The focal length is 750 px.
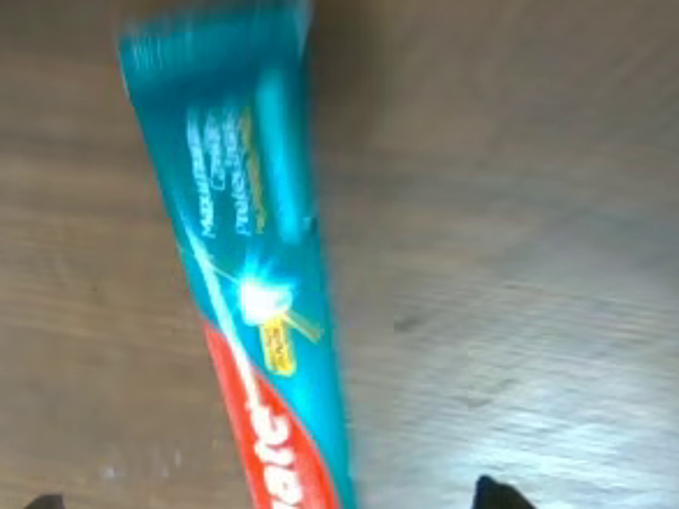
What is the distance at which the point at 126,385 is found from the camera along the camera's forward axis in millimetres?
161

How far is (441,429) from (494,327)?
0.03 m

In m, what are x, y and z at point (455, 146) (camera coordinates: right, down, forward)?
(0.021, -0.020, 0.144)

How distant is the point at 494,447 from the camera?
166 millimetres

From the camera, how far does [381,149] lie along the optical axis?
0.472ft

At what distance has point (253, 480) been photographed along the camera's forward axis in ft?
0.49

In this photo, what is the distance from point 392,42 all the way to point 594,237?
2.10 inches

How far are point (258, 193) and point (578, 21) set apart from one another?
6.3 centimetres

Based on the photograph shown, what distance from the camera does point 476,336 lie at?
157 millimetres

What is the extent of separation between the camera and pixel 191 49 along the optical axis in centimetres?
12.9

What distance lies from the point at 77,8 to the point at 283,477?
9.8 cm

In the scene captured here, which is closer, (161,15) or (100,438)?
(161,15)

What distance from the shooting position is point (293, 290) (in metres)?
0.14

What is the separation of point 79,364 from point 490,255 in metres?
0.09

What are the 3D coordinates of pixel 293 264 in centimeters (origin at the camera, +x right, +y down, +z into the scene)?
(-0.9, 0.2, 13.5)

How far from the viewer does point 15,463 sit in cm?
16.8

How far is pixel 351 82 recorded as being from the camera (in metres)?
0.14

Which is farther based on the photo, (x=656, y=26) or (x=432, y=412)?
(x=432, y=412)

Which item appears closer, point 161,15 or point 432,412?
point 161,15

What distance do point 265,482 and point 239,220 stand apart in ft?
0.18

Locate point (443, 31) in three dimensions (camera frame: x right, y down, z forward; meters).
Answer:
(0.018, -0.040, 0.137)
